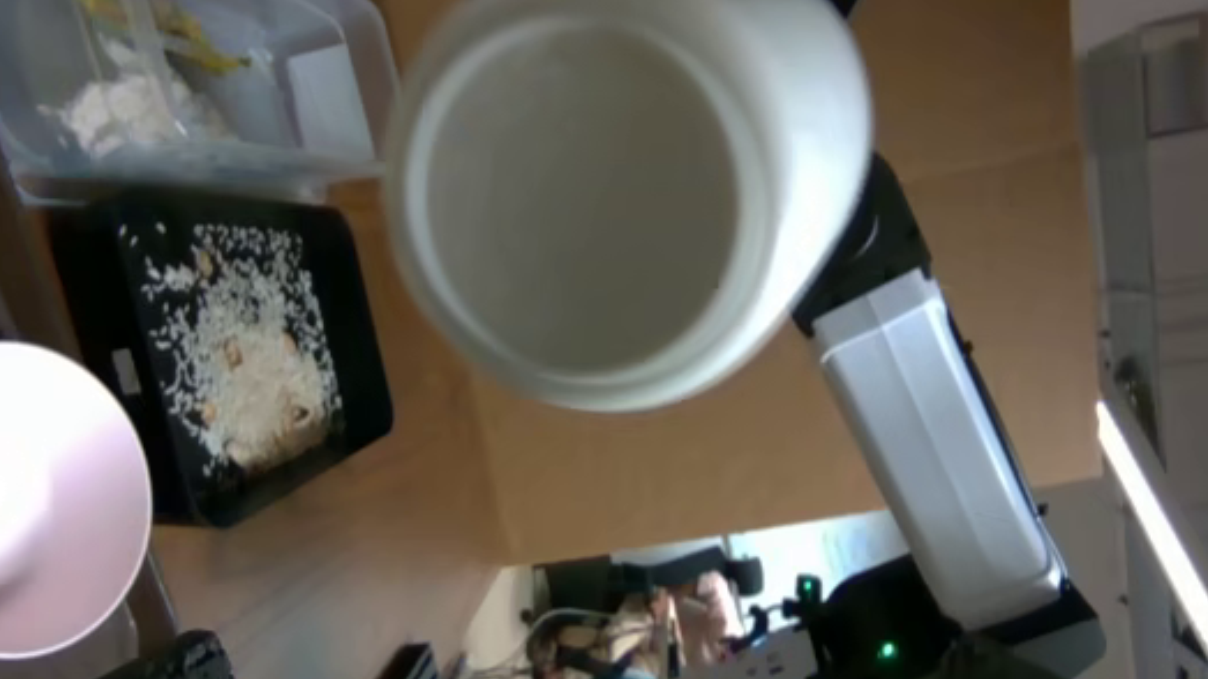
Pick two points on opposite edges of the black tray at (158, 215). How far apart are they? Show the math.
Real size ≈ 20.7 cm
Opposite edges: (188, 192), (270, 500)
Apparent size = sqrt((270 - 188)^2 + (500 - 192)^2) = 319 px
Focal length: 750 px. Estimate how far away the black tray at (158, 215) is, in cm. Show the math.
Distance = focal length * real size / apparent size = 750 * 20.7 / 319 = 48.7 cm
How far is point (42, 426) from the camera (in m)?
0.33
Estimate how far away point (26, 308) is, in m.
0.35
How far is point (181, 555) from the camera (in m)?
0.43
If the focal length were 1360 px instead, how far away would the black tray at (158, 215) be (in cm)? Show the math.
Distance = focal length * real size / apparent size = 1360 * 20.7 / 319 = 88.3 cm
